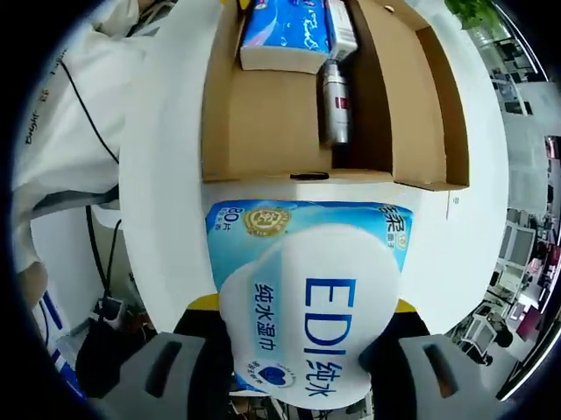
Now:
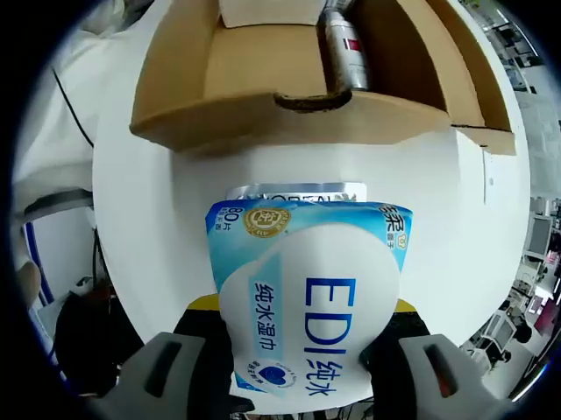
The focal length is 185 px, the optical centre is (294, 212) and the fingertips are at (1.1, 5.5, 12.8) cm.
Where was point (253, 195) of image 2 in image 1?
[255, 196]
